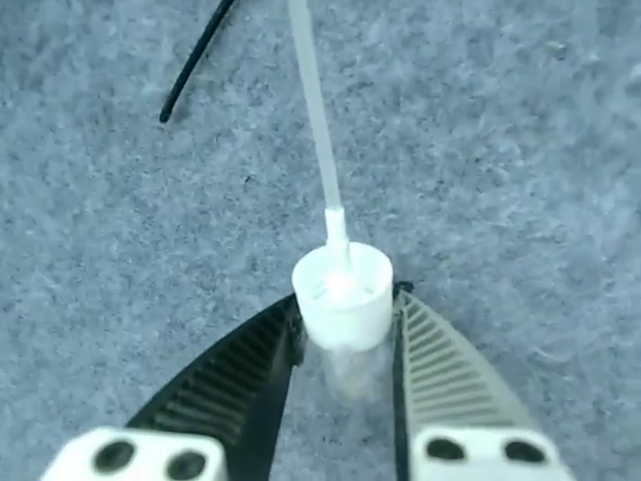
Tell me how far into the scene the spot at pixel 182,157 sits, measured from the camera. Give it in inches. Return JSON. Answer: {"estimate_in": 5.6}
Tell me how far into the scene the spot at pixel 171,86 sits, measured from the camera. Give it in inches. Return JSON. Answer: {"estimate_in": 5.3}
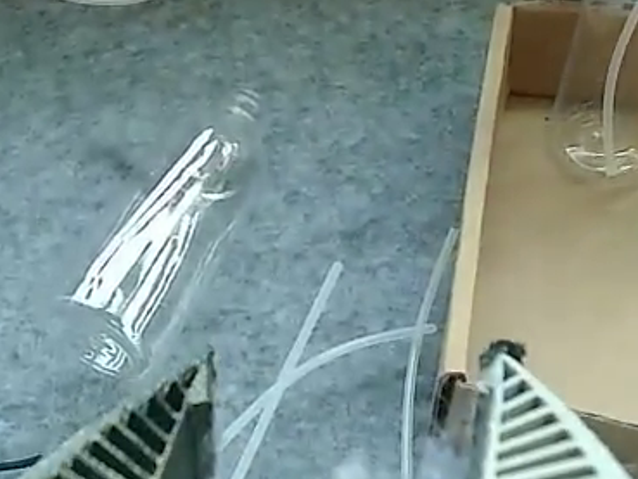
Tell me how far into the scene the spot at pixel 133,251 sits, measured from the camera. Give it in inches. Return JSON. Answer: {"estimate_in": 9.1}
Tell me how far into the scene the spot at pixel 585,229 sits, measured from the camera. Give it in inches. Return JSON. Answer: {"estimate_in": 10.7}
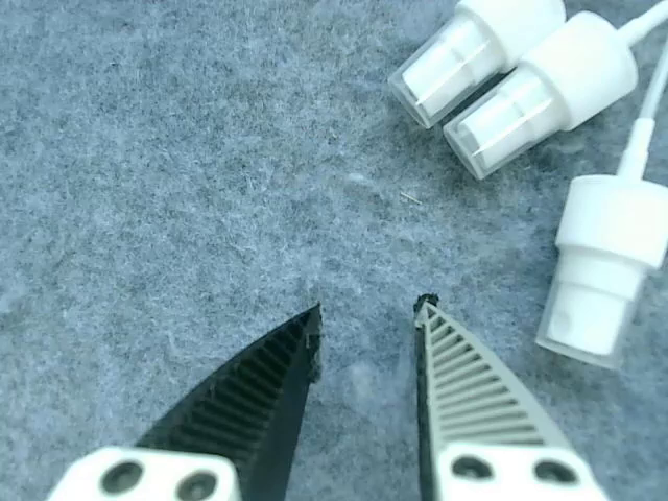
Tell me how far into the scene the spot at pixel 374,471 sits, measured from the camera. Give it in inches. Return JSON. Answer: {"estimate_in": 5.0}
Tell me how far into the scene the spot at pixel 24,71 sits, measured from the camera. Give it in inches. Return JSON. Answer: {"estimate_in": 6.4}
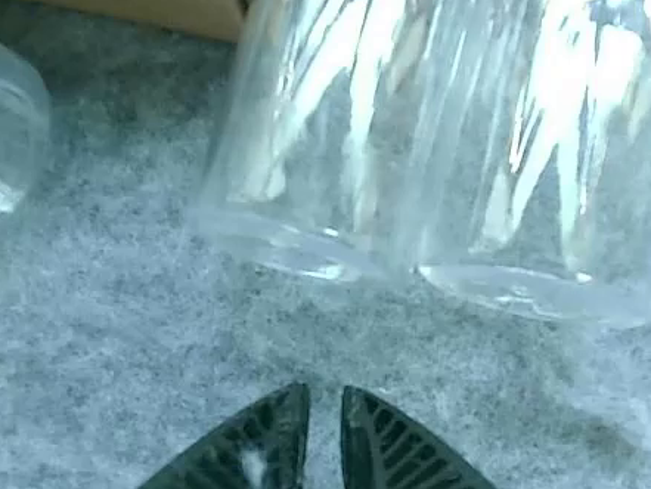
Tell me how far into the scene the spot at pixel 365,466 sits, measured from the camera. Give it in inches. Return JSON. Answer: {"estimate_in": 4.3}
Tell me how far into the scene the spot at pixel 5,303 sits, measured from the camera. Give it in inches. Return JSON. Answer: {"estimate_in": 5.7}
